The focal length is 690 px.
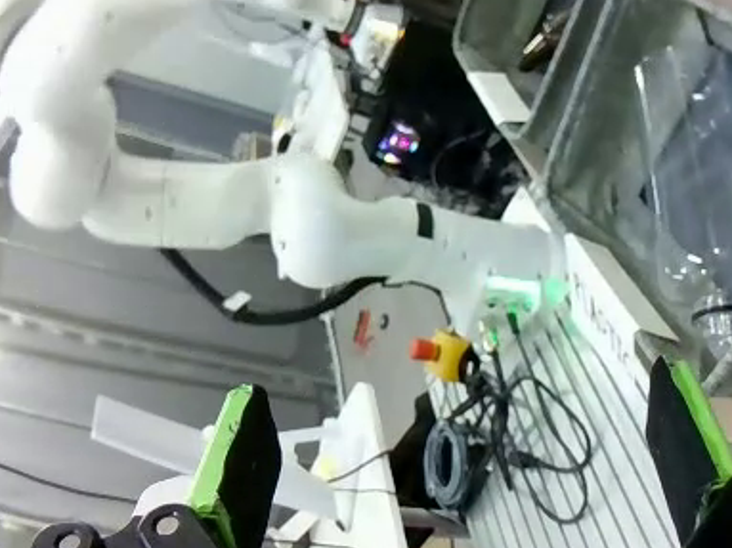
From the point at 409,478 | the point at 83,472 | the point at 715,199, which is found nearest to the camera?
the point at 715,199

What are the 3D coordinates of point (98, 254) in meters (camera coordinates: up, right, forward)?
(0.100, -1.675, 4.125)

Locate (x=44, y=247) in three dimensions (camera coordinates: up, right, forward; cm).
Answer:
(13.7, -197.6, 395.7)

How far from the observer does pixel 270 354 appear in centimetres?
427.6

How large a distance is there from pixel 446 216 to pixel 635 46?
1.525ft

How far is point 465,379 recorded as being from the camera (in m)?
1.05

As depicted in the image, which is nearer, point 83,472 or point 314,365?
point 83,472

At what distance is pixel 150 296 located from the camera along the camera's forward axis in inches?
162.46

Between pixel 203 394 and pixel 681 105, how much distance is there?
11.951 ft

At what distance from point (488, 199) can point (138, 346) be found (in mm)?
2268

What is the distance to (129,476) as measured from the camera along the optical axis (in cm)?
331.0

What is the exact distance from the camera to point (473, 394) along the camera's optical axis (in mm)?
1006

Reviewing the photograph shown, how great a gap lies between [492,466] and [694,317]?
21.51 inches

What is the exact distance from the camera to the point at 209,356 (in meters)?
4.06

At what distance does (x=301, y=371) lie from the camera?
4295 mm

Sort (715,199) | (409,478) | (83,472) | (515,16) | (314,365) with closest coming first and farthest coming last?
(715,199), (515,16), (409,478), (83,472), (314,365)

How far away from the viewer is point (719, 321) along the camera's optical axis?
411mm

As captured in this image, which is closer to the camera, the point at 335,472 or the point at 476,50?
the point at 476,50

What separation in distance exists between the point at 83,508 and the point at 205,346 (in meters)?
1.31

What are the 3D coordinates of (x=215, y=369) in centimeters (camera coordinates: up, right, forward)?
(-56.6, -89.6, 401.8)

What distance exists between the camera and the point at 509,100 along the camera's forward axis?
745 mm

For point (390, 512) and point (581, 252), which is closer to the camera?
point (581, 252)

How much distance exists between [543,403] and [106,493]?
9.667ft
